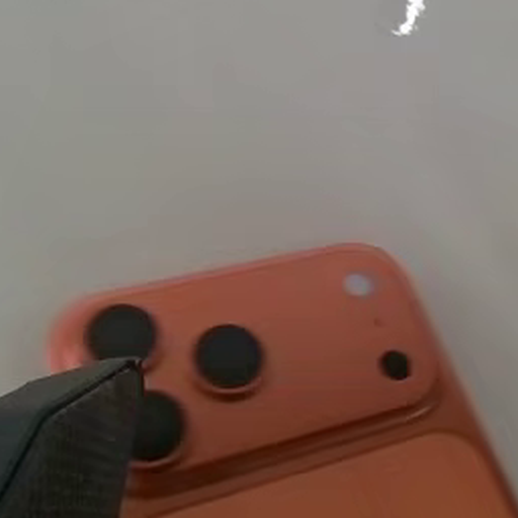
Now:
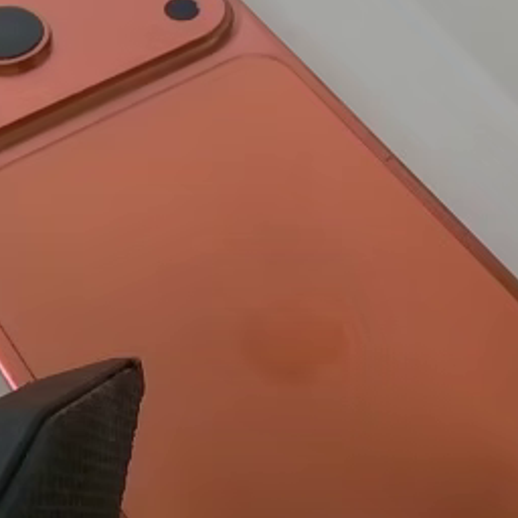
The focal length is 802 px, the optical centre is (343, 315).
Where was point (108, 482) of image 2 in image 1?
on the gripper
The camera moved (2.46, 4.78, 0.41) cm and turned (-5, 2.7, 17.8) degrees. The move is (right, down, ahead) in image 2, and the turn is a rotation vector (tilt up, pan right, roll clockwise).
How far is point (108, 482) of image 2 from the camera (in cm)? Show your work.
Same point in image 1: it moves with the camera, so can't triangulate
Depth by eye ≈ 8.8 cm
